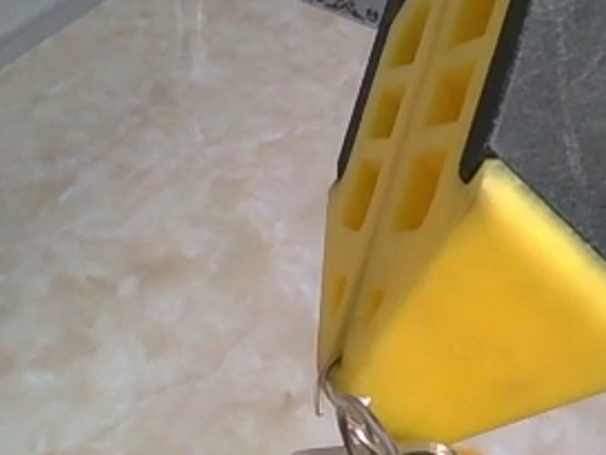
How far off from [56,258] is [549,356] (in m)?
0.516

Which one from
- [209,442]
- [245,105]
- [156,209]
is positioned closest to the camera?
[209,442]

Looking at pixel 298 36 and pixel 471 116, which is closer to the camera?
pixel 471 116

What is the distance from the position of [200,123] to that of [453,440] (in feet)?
1.944

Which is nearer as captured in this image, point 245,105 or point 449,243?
point 449,243

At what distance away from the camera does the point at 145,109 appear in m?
0.691

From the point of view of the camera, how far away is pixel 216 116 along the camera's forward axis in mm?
693

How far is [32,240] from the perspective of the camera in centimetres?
59.2

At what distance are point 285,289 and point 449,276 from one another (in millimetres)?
480

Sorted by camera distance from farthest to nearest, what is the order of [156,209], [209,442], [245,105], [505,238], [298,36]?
[298,36] > [245,105] > [156,209] > [209,442] > [505,238]

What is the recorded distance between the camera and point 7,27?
2.499 ft

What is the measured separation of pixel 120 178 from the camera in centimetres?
63.7

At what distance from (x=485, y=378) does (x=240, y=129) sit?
1.943 feet

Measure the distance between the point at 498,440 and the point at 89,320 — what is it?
25.4 centimetres

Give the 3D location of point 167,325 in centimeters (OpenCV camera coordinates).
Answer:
(-8.0, 5.9, 54.8)

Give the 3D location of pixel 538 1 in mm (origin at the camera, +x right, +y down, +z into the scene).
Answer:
(25, -24, 89)

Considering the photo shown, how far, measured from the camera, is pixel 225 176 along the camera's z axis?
645 millimetres

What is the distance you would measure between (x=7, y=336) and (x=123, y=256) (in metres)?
0.086

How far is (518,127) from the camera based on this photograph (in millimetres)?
89

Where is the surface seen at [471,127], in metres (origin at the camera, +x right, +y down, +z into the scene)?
(0.018, -0.011, 0.094)

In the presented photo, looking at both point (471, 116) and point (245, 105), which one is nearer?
point (471, 116)

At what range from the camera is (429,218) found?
0.323 ft

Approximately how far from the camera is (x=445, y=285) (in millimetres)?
96
